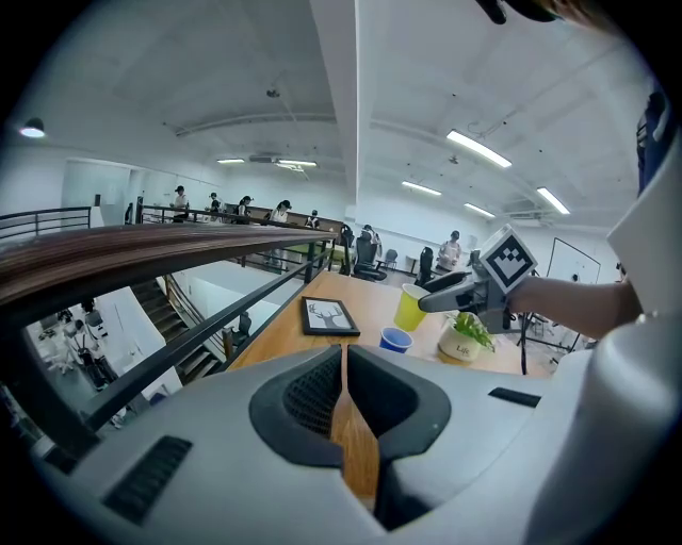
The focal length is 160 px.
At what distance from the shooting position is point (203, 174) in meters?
4.17

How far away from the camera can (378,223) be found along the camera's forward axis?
217.45 inches

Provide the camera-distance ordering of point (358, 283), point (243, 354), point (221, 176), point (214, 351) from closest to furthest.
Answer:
1. point (243, 354)
2. point (358, 283)
3. point (214, 351)
4. point (221, 176)

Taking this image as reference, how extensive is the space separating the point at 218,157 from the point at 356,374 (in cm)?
760.5

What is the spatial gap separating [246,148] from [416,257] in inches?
275.11

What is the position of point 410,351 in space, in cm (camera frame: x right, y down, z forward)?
(19.4, 23.0, 40.2)

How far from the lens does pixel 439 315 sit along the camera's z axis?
2.260 ft

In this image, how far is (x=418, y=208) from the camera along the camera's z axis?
5308 mm

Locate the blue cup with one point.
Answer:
(395, 340)

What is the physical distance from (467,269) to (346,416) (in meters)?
0.33

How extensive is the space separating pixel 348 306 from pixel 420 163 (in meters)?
4.94

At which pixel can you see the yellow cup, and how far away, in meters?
(408,309), 0.282 meters

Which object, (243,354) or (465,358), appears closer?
(243,354)

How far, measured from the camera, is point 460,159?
2937 millimetres

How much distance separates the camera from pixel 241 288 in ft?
8.56

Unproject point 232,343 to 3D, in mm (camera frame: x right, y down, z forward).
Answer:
(-2277, 1548, 2845)

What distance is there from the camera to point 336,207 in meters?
5.45

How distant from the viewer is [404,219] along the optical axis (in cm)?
542.9

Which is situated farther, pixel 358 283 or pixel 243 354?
pixel 358 283
